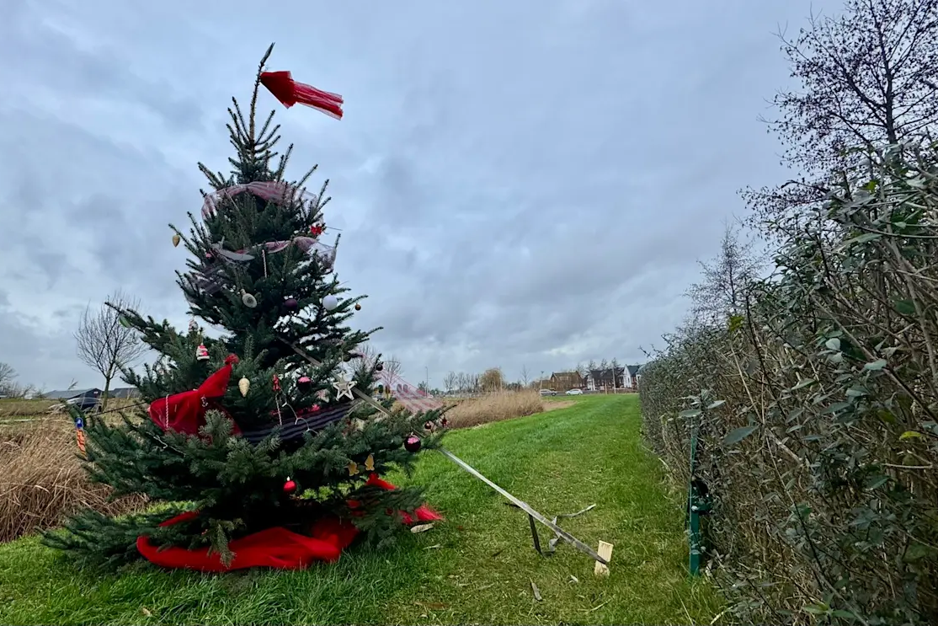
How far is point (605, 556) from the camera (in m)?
3.35
